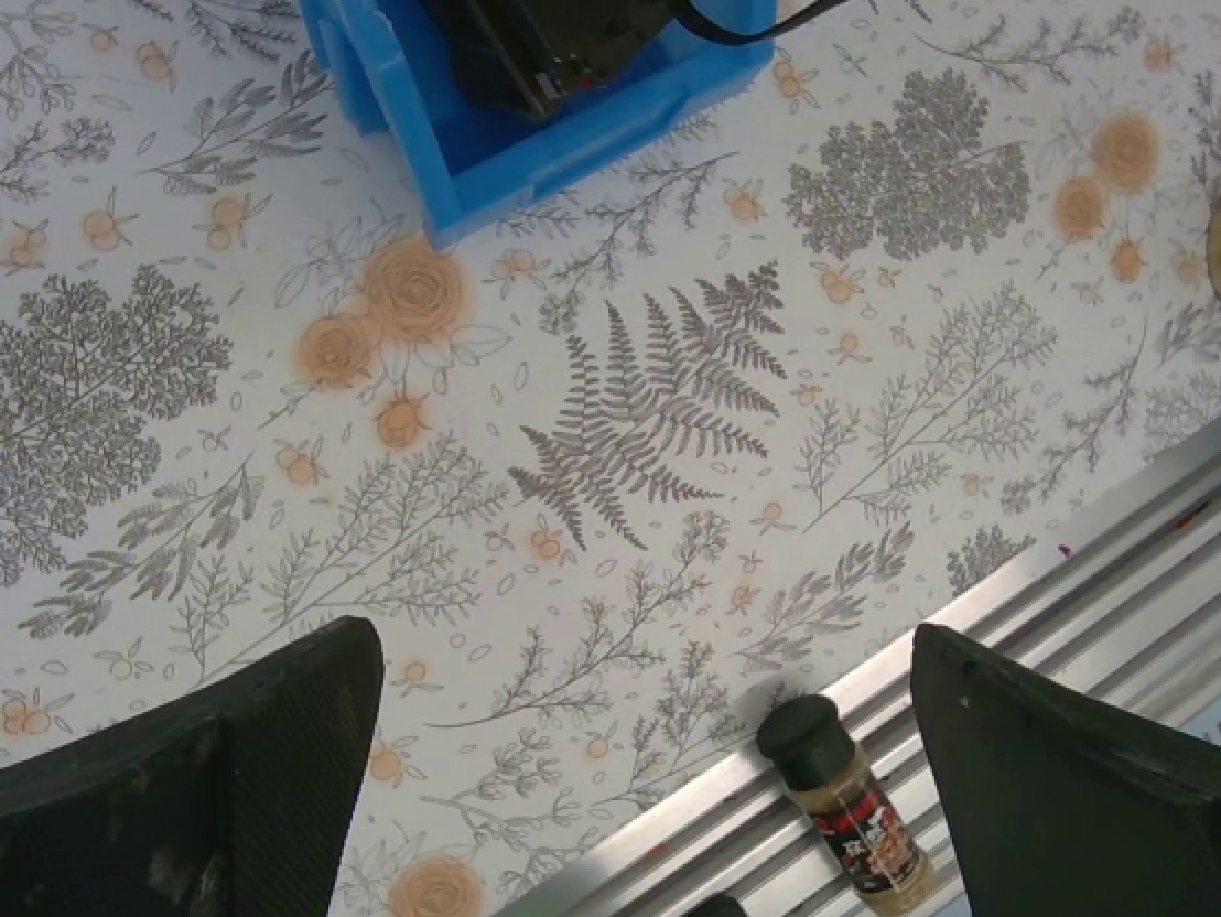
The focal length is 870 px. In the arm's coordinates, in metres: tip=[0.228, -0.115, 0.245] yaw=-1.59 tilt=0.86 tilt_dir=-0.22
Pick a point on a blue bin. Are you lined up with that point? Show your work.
Blue bin: pixel (483, 164)
Where the gripper would land if it went straight down: (526, 557)
Gap right in the picture ≈ -0.020 m
Gap up in the picture ≈ 0.148 m
Picture right, in the arm's axes = (cos(yaw), sin(yaw)) = (cos(-1.59), sin(-1.59)) = (-0.019, -1.000)
Picture up, in the arm's axes = (-sin(yaw), cos(yaw)) = (1.000, -0.019)
Move = gap right × picture right + gap up × picture up = -0.020 × (-0.019, -1.000) + 0.148 × (1.000, -0.019) = (0.148, 0.017) m
New position = tip + move = (0.228, -0.115) + (0.148, 0.017) = (0.376, -0.098) m
Length of the move = √(0.148² + 0.017²) = 0.149 m
Lined up (within 0.02 m)? 0.149 ≥ 0.02, so no
